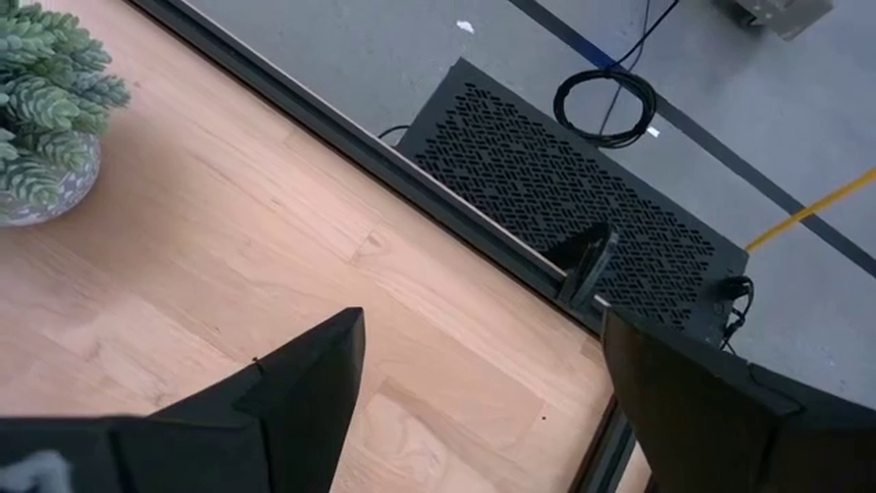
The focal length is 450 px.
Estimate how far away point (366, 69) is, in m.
1.32
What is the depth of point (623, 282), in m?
0.69
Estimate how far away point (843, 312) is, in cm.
146.0
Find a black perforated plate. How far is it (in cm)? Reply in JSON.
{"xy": [485, 143], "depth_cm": 70.5}
